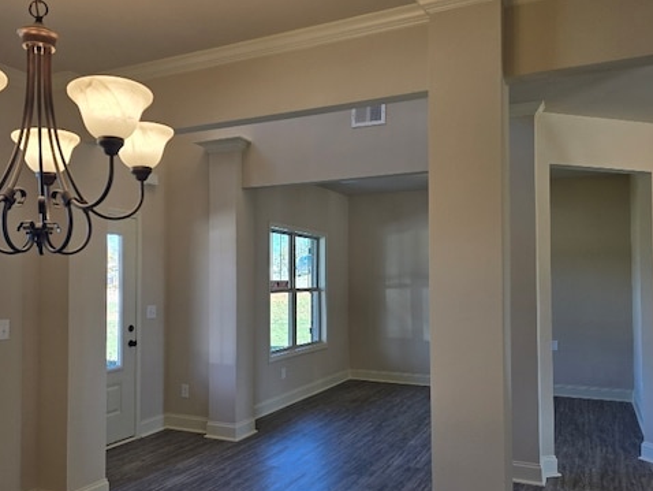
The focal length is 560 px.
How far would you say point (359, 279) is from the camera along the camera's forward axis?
8.26 m

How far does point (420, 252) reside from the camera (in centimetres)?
788

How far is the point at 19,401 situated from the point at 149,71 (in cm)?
216

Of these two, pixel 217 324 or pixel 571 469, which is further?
pixel 217 324

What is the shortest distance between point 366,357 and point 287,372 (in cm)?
194

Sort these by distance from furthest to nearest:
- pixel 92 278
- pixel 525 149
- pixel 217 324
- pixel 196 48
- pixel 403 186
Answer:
pixel 403 186
pixel 217 324
pixel 525 149
pixel 92 278
pixel 196 48

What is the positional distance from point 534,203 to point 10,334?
3667 mm

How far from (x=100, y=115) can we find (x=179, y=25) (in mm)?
1343

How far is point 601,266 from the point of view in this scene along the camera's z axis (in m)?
6.92

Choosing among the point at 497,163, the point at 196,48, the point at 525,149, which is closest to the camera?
the point at 497,163

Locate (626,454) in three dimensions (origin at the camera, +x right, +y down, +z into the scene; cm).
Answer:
(250, 175, 479)

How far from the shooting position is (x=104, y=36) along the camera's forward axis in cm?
286

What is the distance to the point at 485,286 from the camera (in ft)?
7.96

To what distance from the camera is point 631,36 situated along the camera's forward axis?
2354mm

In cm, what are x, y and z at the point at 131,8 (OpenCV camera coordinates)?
(-89, -108, 258)

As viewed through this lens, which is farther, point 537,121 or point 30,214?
point 537,121

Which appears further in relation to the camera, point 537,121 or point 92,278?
point 537,121

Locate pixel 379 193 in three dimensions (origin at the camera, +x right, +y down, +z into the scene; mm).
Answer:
(739, -733, 8099)

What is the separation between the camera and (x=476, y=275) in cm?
245

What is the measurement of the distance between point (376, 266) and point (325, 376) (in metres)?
1.77

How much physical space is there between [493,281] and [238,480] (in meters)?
2.66

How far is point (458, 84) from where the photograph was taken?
254cm

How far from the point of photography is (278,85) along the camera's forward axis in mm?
2991
